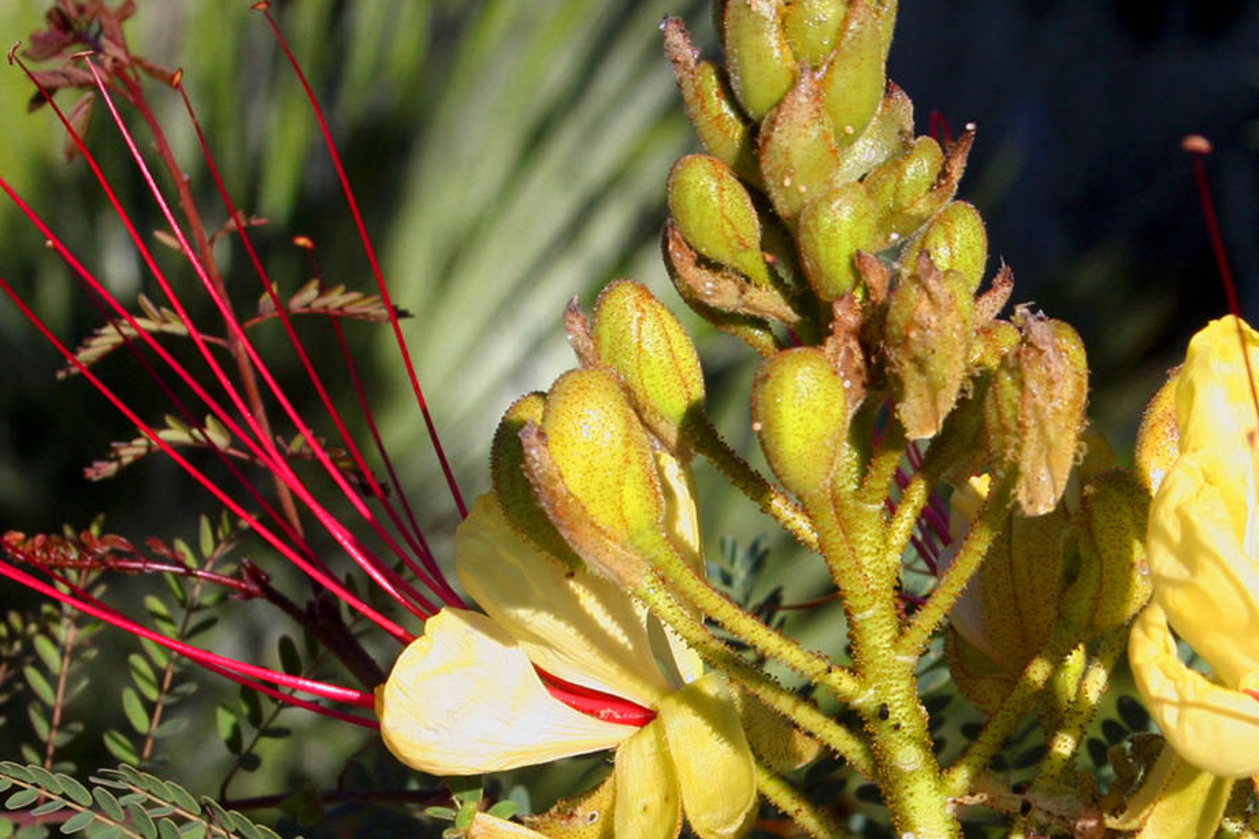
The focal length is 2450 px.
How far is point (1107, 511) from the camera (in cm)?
22.0
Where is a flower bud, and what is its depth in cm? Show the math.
Location: (595, 471)
Opposite edges: (571, 370), (623, 581)
Size in pixels = √((623 − 571)² + (581 − 370)²) = 217 px
True size ≈ 1.9 cm
Depth = focal length × true size / size in pixels = 2450 × 1.9 / 217 = 21.5 cm
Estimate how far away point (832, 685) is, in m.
0.215
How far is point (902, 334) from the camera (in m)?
0.209
